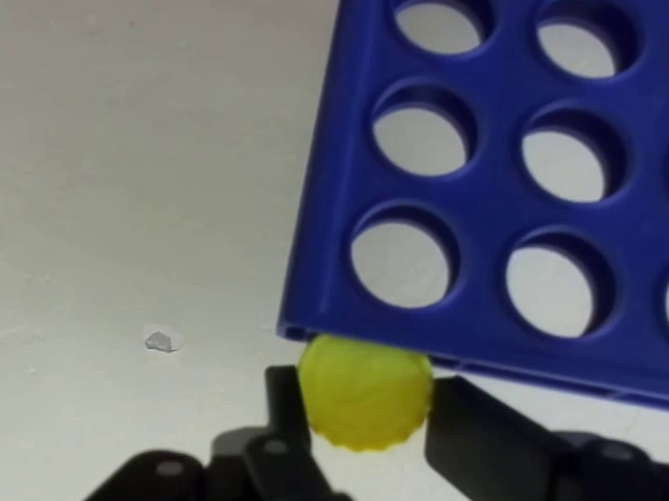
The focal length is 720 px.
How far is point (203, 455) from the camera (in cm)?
33.0
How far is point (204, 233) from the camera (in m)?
0.353
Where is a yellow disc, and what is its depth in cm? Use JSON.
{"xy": [363, 410], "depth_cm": 16.1}
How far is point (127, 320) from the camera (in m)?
0.341
